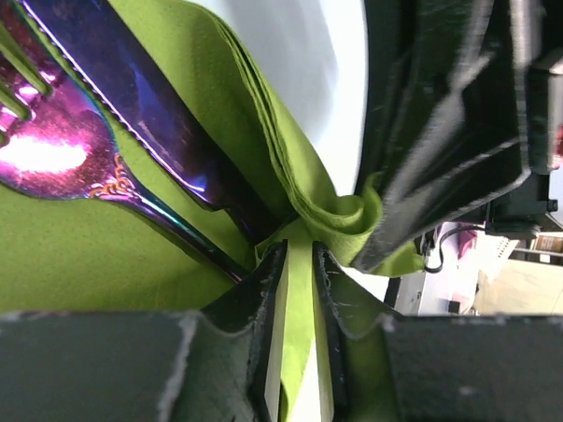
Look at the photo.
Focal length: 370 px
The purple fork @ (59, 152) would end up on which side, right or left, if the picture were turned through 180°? right
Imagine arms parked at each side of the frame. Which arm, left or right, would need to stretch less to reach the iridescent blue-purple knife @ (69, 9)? left
